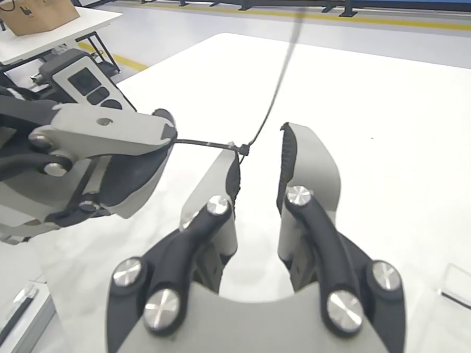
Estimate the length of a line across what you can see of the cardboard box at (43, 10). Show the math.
Real span ~ 36.6 cm
Opposite edges: (2, 20), (72, 4)
Apparent span = sqrt((72 - 2)**2 + (20 - 4)**2) = 72 px
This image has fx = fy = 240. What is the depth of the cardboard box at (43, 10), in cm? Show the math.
Distance from the camera = focal length * real span / apparent span = 240 * 36.6 / 72 = 122.0 cm
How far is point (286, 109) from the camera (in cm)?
38.1
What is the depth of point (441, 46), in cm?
155.1
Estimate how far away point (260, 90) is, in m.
0.430
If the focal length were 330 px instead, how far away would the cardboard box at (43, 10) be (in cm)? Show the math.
Distance from the camera = focal length * real span / apparent span = 330 * 36.6 / 72 = 167.8 cm
